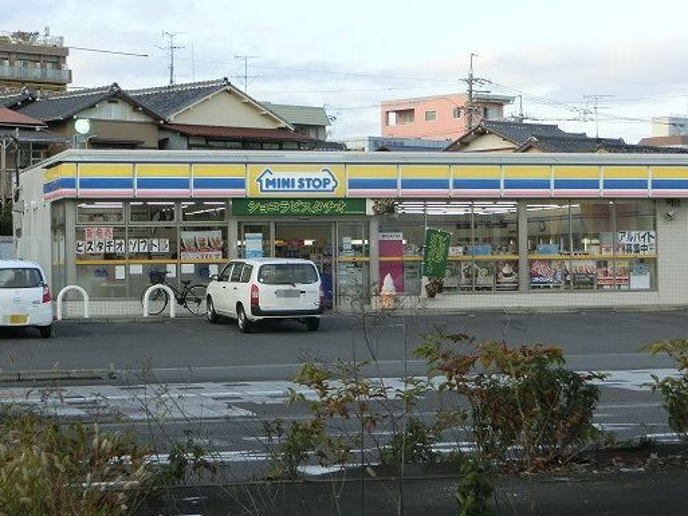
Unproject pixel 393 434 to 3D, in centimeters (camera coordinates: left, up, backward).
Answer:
(-36, -130, -911)

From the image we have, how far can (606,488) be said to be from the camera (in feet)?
27.3

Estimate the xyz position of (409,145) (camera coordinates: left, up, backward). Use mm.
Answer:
(-3966, 6797, -75052)

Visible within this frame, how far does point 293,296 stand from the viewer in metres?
28.8

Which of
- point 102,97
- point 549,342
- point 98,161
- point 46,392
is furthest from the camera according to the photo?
point 102,97

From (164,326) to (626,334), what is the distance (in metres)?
11.2

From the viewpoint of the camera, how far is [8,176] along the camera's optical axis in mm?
52527

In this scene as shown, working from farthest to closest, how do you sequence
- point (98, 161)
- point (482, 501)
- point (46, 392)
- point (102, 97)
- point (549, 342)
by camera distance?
point (102, 97) → point (98, 161) → point (549, 342) → point (46, 392) → point (482, 501)

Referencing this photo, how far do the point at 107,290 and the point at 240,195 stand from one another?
453 centimetres

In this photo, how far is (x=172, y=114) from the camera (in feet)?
188

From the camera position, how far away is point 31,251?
124 ft

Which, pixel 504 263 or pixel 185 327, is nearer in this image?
pixel 185 327

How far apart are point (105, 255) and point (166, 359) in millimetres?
12155

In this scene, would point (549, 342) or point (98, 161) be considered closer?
point (549, 342)

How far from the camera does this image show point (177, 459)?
26.0 ft

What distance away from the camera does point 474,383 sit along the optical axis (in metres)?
8.63

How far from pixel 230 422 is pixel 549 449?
520 centimetres

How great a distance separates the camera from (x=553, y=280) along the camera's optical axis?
37444 mm

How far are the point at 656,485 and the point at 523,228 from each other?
2931cm

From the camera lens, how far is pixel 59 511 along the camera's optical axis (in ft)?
19.4

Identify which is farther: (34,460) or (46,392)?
(46,392)

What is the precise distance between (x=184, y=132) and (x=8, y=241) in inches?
685

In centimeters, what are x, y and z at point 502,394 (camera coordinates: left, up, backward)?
(-110, -96, -865)
